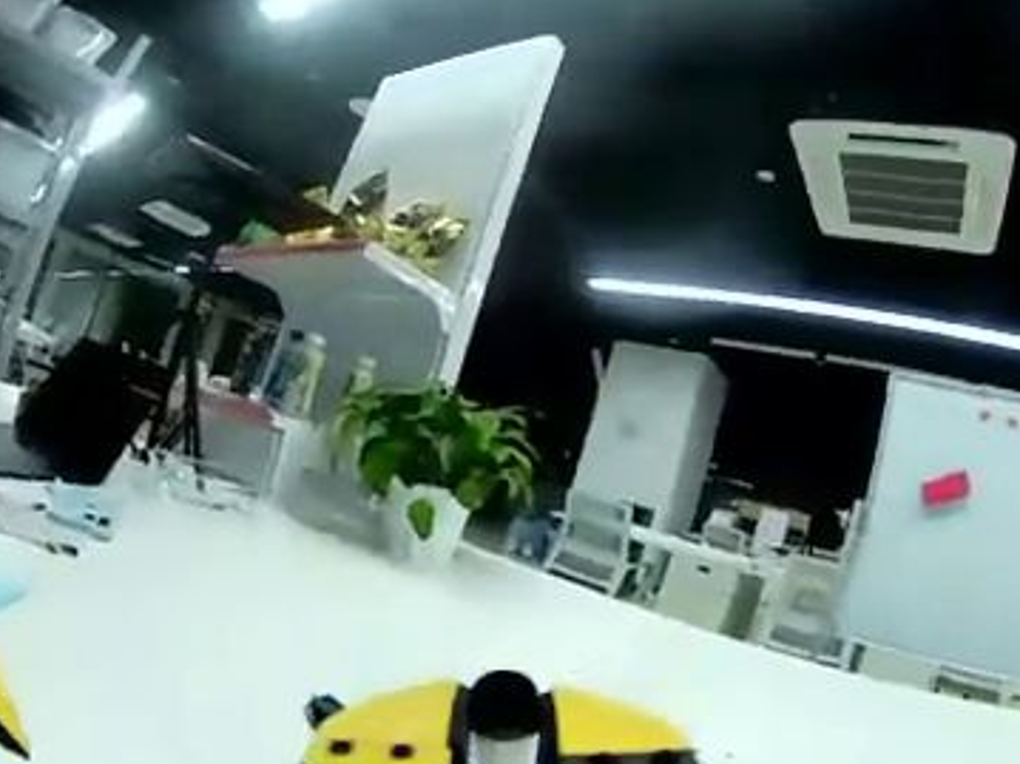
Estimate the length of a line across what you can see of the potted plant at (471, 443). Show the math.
Real size ≈ 30.5 cm
Endpoints: (372, 491), (526, 418)
Apparent size = √((526 - 372)² + (491 - 418)²) = 170 px
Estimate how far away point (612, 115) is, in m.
2.678
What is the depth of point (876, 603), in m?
1.019
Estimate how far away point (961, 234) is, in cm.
209.1
